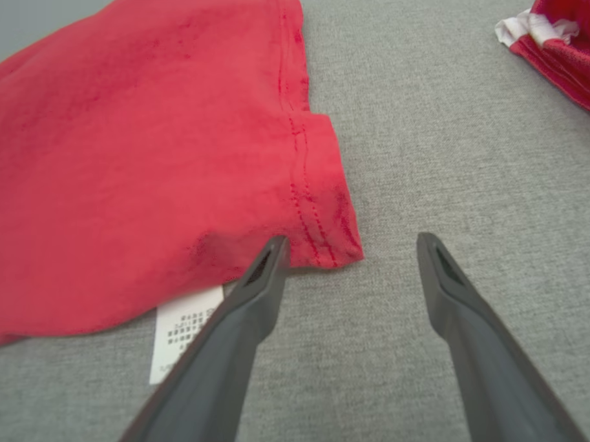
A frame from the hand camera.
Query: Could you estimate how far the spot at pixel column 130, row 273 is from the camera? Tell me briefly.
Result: Looking through the camera, the spot at pixel column 130, row 273 is about 12.6 centimeters away.
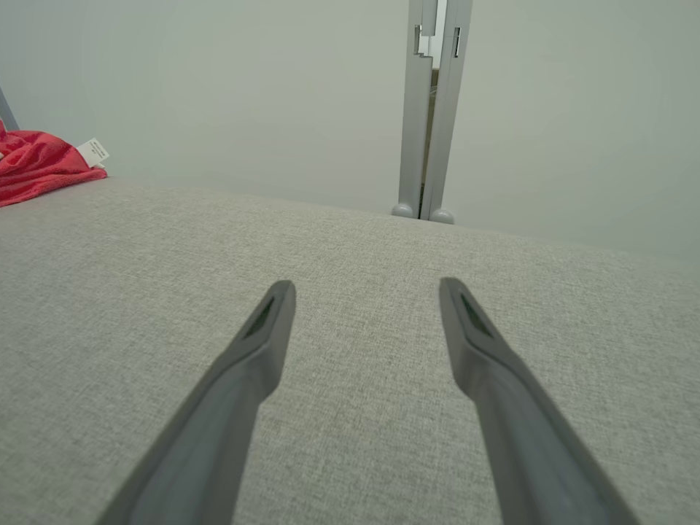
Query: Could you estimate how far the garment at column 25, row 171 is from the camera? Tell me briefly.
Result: Looking through the camera, the garment at column 25, row 171 is about 37.0 centimeters away.
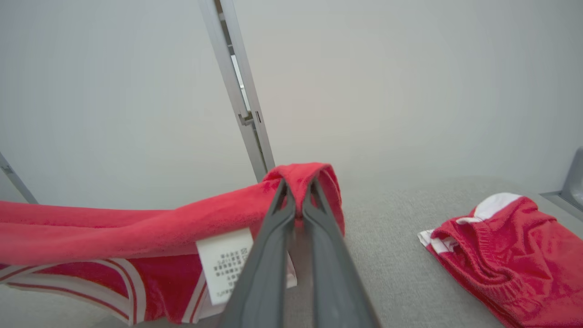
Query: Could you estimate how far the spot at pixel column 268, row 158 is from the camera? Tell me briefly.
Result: Looking through the camera, the spot at pixel column 268, row 158 is about 72.8 centimeters away.
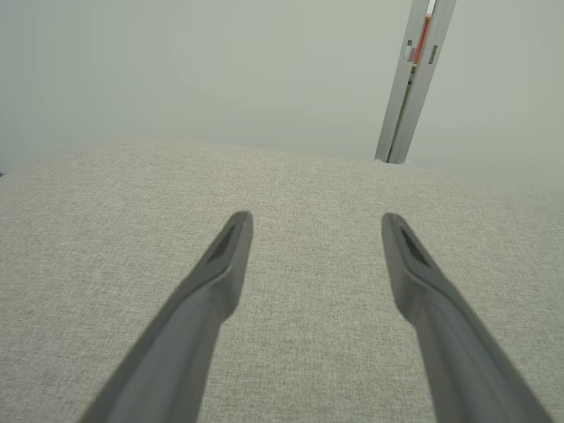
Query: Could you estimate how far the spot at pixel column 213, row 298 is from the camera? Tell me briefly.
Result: Looking through the camera, the spot at pixel column 213, row 298 is about 7.6 centimeters away.
